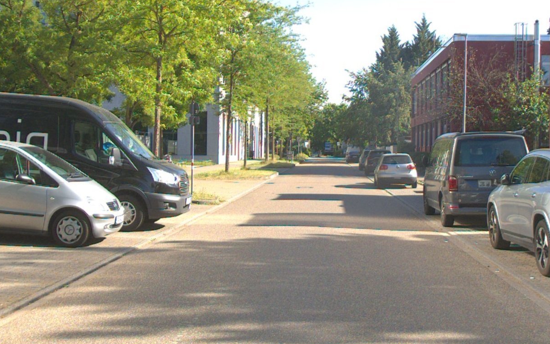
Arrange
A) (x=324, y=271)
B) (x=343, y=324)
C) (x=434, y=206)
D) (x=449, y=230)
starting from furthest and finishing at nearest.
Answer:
1. (x=434, y=206)
2. (x=449, y=230)
3. (x=324, y=271)
4. (x=343, y=324)

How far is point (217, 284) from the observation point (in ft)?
28.0

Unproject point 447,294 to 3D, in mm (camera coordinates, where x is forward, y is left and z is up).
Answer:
(8132, -1916, -1290)

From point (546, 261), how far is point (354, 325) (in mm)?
4410

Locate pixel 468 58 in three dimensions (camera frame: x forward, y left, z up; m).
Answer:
(48.13, -12.79, 7.14)

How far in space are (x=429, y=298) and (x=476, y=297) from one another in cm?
54

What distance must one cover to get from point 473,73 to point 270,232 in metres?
37.6

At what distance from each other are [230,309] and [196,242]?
5.25m

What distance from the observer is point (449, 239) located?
1316 cm

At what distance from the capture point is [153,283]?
28.4 ft

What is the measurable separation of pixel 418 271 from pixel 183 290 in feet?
10.8

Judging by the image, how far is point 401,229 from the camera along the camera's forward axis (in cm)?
1457

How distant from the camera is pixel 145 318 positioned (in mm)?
6725

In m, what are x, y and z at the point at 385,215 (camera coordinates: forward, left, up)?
(17.82, -2.68, -0.99)

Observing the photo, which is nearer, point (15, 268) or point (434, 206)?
point (15, 268)

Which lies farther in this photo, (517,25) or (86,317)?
(517,25)

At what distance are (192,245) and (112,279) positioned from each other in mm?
3192

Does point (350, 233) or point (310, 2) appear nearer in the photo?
point (350, 233)

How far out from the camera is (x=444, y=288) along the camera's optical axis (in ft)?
27.9

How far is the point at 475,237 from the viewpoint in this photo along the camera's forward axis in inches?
525

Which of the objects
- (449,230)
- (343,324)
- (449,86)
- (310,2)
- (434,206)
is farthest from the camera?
(310,2)

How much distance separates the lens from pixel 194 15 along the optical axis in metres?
22.7

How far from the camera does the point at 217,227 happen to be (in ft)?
47.9
